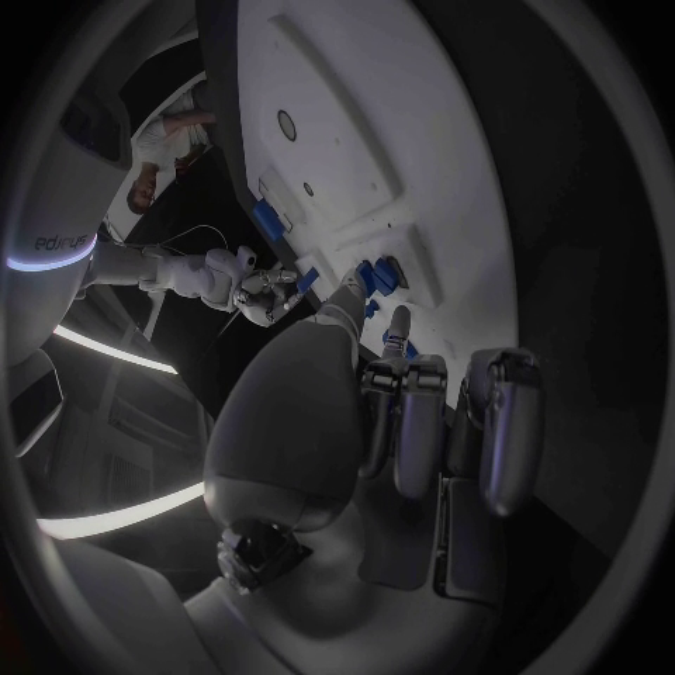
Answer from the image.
The actual distance between the spot at column 321, row 211 and the spot at column 407, row 258 is close to 9 centimetres.
From the viewpoint, the spot at column 269, row 317 is farther than the spot at column 321, row 211 by approximately 19 centimetres.
The spot at column 407, row 258 lies at roughly 11 centimetres from the camera.
